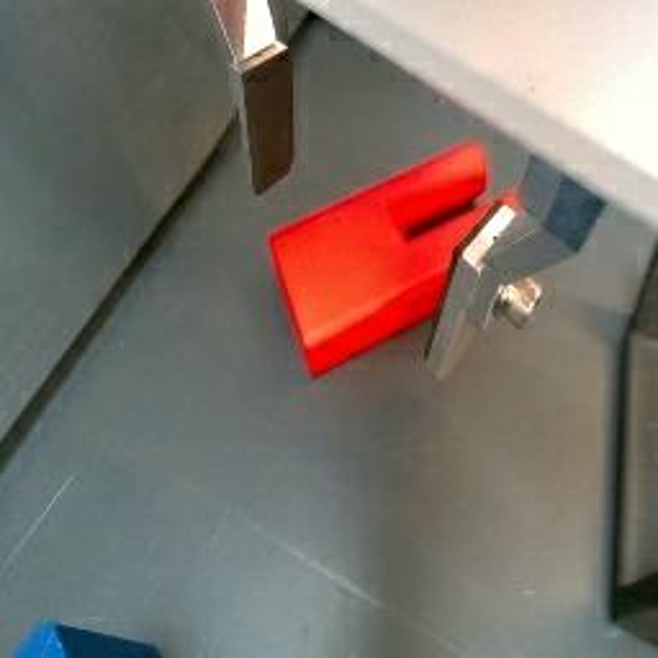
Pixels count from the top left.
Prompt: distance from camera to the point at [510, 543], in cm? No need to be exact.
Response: 13 cm.

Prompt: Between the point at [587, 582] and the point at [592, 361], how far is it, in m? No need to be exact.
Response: 0.06 m.

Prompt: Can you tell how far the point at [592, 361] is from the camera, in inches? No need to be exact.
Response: 6 in.

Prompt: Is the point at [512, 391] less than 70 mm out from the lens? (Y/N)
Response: N.

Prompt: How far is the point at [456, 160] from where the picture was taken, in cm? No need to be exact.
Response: 18 cm.

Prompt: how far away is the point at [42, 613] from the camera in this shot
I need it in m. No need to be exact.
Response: 0.13 m.

